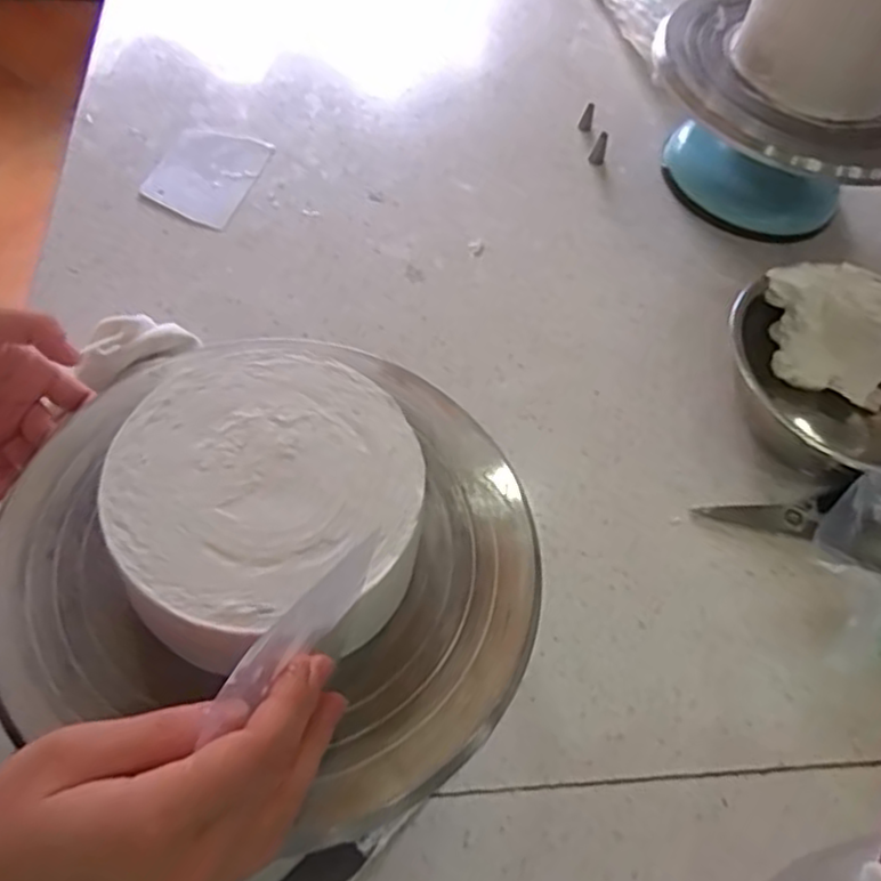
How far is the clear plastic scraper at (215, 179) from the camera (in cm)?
76.2
